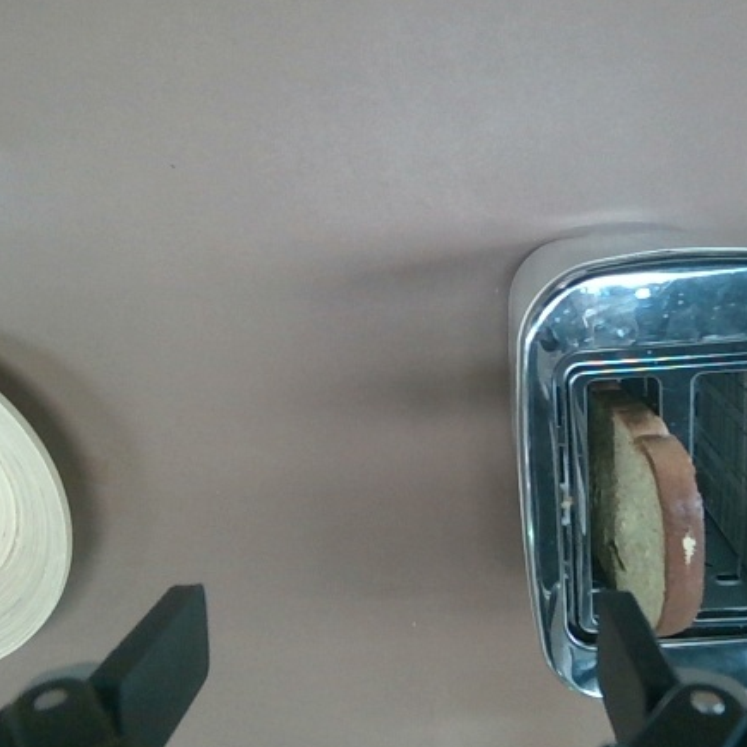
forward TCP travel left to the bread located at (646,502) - 140 millimeters
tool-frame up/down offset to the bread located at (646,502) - 21 millimeters down
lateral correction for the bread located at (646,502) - Right
